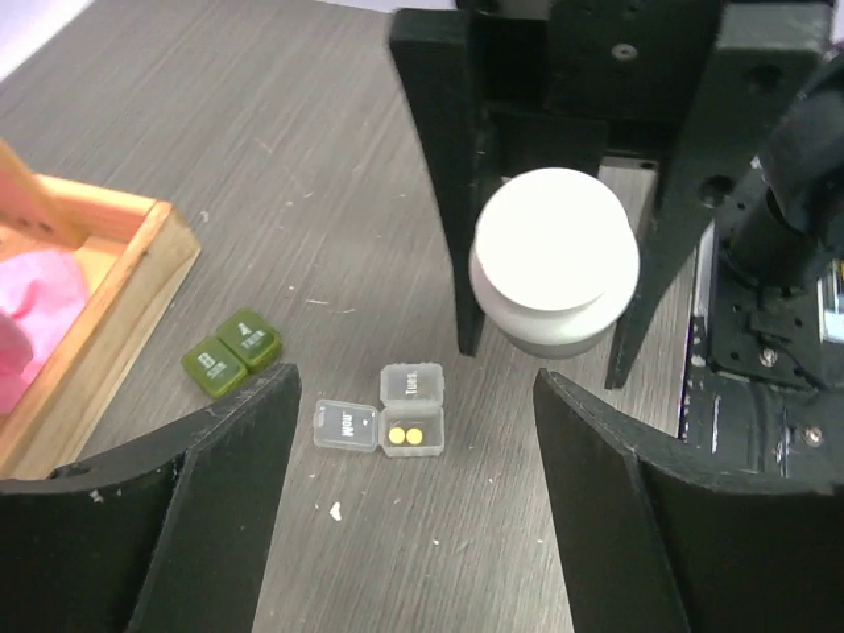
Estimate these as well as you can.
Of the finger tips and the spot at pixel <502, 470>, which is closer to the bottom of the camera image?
the spot at pixel <502, 470>
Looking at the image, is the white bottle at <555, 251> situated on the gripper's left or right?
right
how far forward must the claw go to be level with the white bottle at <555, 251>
approx. 0.6 in
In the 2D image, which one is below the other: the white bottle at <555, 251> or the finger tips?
the finger tips
